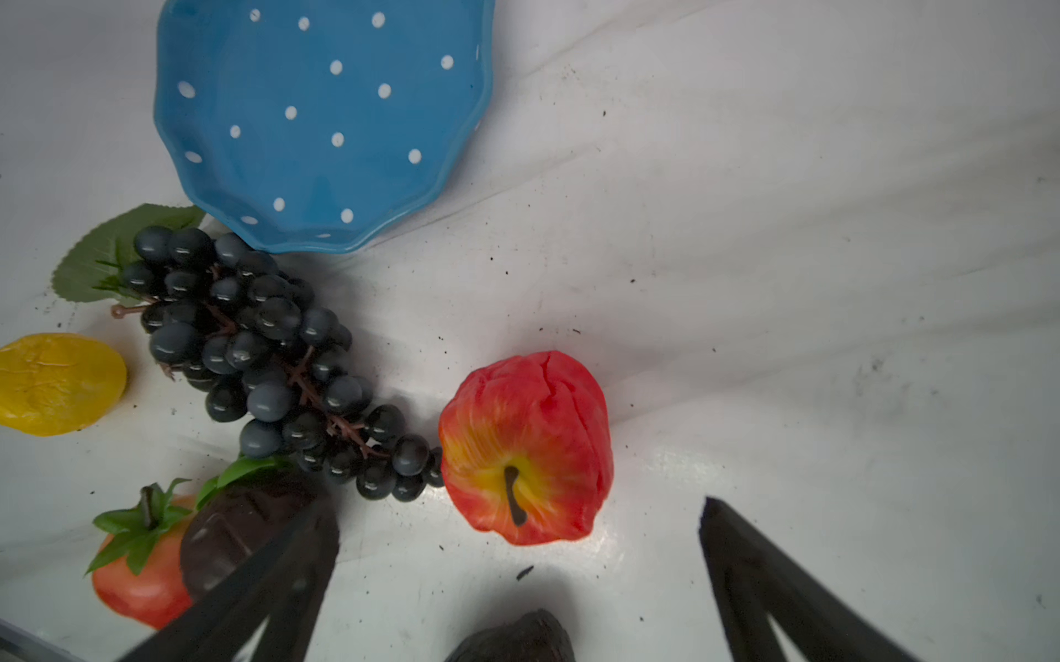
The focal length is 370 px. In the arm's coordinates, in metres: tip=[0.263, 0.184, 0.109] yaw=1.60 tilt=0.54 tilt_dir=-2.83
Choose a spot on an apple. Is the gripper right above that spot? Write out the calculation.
Apple: at (528, 463)
Spot straight below the gripper: (535, 481)
Offset right in the picture ≈ -0.002 m
Offset up in the picture ≈ 0.006 m
Picture right, in the arm's axes = (cos(yaw), sin(yaw)) = (cos(1.60), sin(1.60)) = (-0.029, 1.000)
Picture up, in the arm's axes = (-sin(yaw), cos(yaw)) = (-1.000, -0.029)
Move = offset right × picture right + offset up × picture up = -0.002 × (-0.029, 1.000) + 0.006 × (-1.000, -0.029) = (-0.006, -0.002) m
New position = tip + move = (0.263, 0.184) + (-0.006, -0.002) = (0.257, 0.182) m
Distance to move = √((-0.006)² + (-0.002)²) = 0.006 m
Lined up (within 0.02 m)? 0.006 < 0.02, so yes
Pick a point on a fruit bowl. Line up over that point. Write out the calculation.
Fruit bowl: at (322, 104)
Spot straight below the gripper: (535, 481)
Offset right in the picture ≈ -0.126 m
Offset up in the picture ≈ 0.167 m
Picture right, in the arm's axes = (cos(yaw), sin(yaw)) = (cos(1.60), sin(1.60)) = (-0.029, 1.000)
Picture up, in the arm's axes = (-sin(yaw), cos(yaw)) = (-1.000, -0.029)
Move = offset right × picture right + offset up × picture up = -0.126 × (-0.029, 1.000) + 0.167 × (-1.000, -0.029) = (-0.163, -0.131) m
New position = tip + move = (0.263, 0.184) + (-0.163, -0.131) = (0.100, 0.053) m
Distance to move = √((-0.163)² + (-0.131)²) = 0.209 m
Already lined up (within 0.02 m)? 0.209 ≥ 0.02, so no
